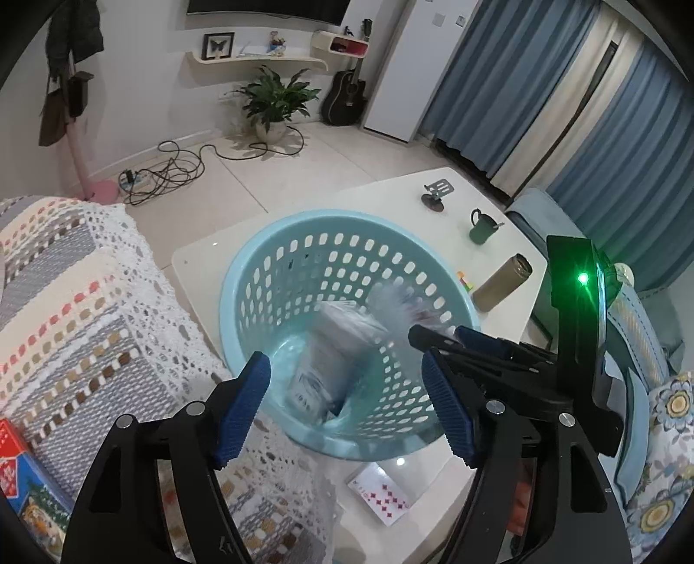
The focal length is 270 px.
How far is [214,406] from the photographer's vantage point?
7.4 cm

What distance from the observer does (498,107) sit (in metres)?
1.699

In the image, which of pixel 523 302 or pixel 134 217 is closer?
pixel 523 302

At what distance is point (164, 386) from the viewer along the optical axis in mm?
103

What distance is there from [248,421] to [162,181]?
1529mm

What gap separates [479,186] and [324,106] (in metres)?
1.618

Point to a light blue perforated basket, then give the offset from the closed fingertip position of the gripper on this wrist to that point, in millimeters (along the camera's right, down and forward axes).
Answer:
[270, 260], offset (-85, -65, 157)

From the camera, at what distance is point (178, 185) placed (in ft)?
3.725

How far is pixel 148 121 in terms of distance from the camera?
100.5cm

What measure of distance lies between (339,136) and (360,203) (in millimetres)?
1502

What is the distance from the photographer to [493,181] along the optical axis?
2.129 m

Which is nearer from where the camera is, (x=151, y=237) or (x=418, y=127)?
(x=151, y=237)

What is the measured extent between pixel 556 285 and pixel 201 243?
612 mm

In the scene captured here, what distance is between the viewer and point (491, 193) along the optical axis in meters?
2.253

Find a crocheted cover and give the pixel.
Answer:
(77,304)

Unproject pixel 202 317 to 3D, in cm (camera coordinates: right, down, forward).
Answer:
(-26.7, 5.5, 44.2)

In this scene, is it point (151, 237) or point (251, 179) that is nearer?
point (151, 237)

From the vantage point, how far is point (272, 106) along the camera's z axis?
125.5cm

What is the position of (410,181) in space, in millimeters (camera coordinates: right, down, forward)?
(246, -411, 961)

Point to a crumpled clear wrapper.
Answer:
(329, 368)
